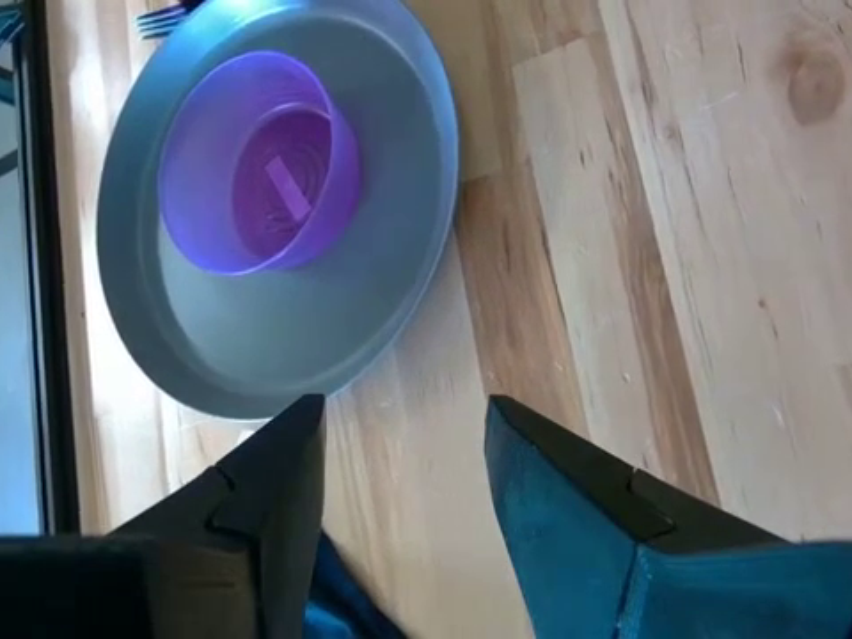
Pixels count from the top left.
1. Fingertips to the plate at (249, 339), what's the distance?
I estimate 25.6 centimetres.
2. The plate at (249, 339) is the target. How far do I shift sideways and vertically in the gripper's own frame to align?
It's 8.1 centimetres left and 7.4 centimetres down in the gripper's frame.
